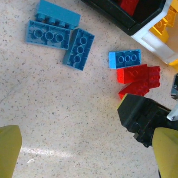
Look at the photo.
the small blue brick @ [124, 58] forward separation from fingertips along the approach axis = 0.233 m
sideways offset of the small blue brick @ [124, 58] from fingertips = 0.071 m to the right
